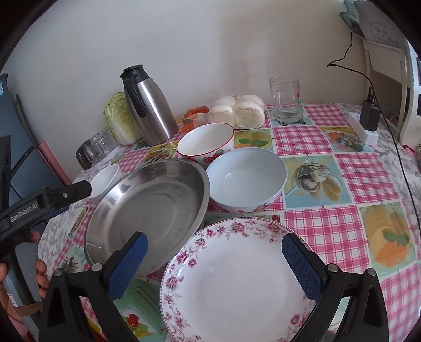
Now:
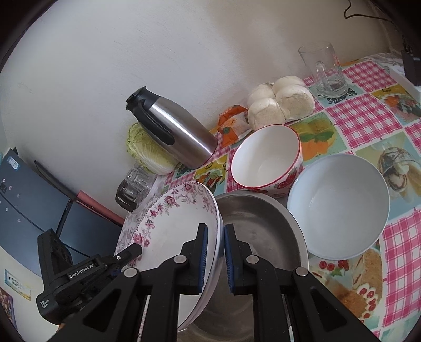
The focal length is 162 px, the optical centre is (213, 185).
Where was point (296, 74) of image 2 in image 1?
[263, 97]
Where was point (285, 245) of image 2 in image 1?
[198, 197]
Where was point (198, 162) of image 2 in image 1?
[156, 141]
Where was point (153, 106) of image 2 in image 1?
[141, 83]
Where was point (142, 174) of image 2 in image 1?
[107, 139]
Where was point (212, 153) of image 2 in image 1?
[170, 137]
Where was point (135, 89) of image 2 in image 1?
[135, 63]
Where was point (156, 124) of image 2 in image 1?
[137, 96]
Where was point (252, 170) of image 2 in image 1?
[194, 151]
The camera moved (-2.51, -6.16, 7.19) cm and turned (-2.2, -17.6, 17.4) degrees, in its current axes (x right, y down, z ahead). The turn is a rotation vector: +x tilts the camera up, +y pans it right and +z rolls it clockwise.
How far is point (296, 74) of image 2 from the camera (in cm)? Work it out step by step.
Match in image 1: (263, 97)
Lens distortion: too large to triangulate
Depth by eye ≈ 36.4 cm
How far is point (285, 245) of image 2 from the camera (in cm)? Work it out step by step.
Match in image 1: (198, 197)
Lens distortion: too large to triangulate
Depth by eye ≈ 15.7 cm
